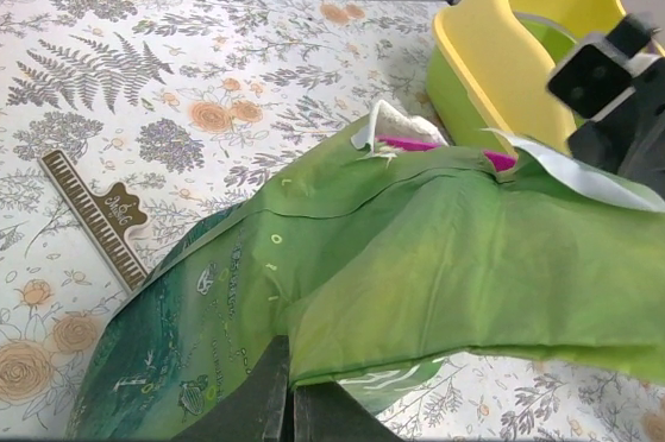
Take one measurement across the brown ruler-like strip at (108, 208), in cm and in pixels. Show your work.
Real span ≈ 4.1 cm
Edge pixels: (83, 226), (129, 194)
Span in pixels = sqrt((129 - 83)^2 + (226 - 194)^2) = 56 px
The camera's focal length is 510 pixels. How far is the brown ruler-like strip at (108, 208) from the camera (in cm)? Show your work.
Distance = focal length * real span / span in pixels = 510 * 4.1 / 56 = 37.3 cm
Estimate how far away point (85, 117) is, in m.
0.435
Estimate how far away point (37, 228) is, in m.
0.367
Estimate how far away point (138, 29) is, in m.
0.514
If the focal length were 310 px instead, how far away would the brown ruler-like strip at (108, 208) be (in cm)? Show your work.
Distance = focal length * real span / span in pixels = 310 * 4.1 / 56 = 22.7 cm
